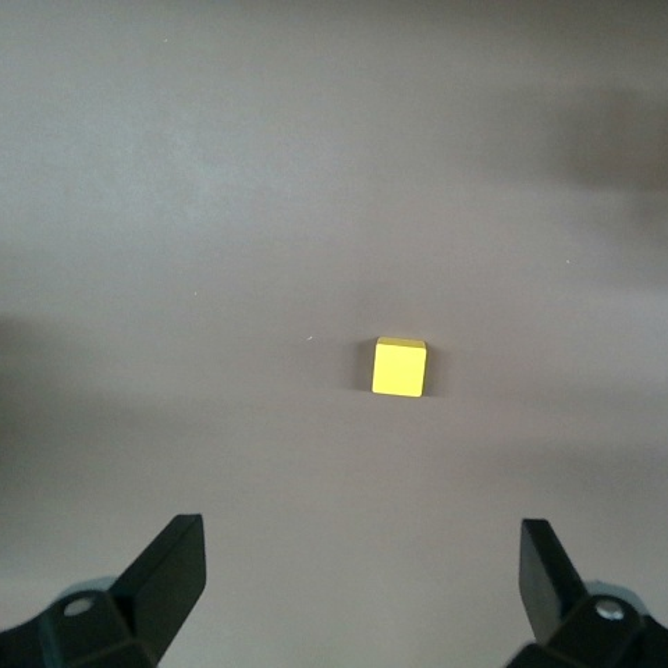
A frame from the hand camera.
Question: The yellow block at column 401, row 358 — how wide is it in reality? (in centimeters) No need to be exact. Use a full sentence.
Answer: The estimated width of the yellow block at column 401, row 358 is 5 centimeters.

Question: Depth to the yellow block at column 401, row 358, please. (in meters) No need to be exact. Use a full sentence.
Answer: The yellow block at column 401, row 358 sits 0.53 meters from the camera.

